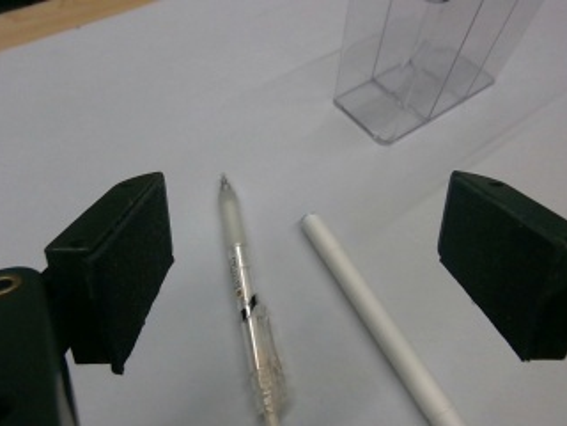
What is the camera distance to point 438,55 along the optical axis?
0.222 metres

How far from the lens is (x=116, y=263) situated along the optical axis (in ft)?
0.251

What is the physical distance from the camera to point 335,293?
212 millimetres

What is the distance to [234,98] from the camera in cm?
29.8

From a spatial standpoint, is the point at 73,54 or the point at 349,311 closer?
the point at 349,311

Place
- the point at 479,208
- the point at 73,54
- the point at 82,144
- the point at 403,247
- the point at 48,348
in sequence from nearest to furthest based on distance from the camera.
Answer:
1. the point at 48,348
2. the point at 479,208
3. the point at 403,247
4. the point at 82,144
5. the point at 73,54

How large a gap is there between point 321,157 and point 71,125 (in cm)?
18.5

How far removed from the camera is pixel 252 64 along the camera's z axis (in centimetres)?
32.1

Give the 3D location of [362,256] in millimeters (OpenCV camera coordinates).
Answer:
(46, 25, 225)

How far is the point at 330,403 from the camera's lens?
0.182 metres

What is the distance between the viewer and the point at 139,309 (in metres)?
0.087

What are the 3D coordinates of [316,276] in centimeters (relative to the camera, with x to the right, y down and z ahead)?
(1.8, 3.6, 21.8)

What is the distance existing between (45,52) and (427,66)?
12.25 inches

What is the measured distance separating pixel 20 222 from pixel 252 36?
238mm

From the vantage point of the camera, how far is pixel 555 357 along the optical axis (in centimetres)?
7.9

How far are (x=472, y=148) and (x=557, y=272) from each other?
0.225 metres

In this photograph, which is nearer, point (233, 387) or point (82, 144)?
point (233, 387)

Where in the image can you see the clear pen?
(248, 293)
